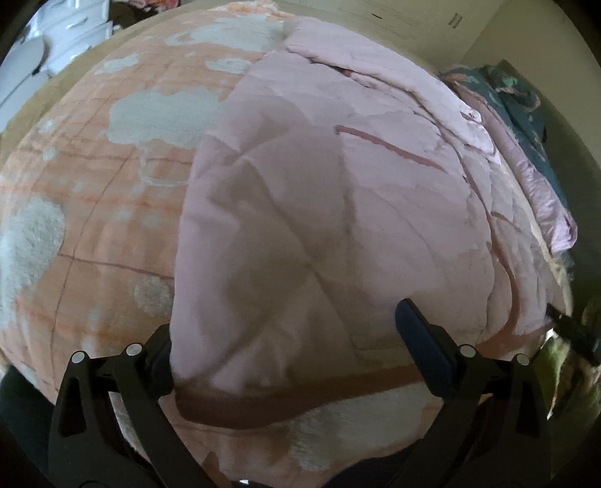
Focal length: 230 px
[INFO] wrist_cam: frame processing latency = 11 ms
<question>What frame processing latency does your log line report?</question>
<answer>The log line reports a frame processing latency of 11 ms.</answer>
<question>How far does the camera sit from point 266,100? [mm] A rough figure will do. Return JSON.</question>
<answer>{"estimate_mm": 155}</answer>
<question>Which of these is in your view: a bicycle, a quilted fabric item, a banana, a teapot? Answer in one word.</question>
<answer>Quilted</answer>
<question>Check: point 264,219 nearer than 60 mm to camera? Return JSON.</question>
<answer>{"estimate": false}</answer>
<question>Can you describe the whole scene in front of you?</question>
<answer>A pale pink quilted item is spread out on a peach-orange cloth with pale, cloud-like patches. Dark gripper fingers reach in from the bottom, and a dark green patterned fabric lies toward the upper right. White items can be seen at the upper left.</answer>
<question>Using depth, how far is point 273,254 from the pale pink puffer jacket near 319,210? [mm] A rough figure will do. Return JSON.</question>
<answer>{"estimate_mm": 40}</answer>
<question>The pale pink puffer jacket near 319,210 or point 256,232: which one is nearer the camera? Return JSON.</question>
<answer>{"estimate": "point 256,232"}</answer>
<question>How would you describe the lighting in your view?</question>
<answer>Dim and soft</answer>
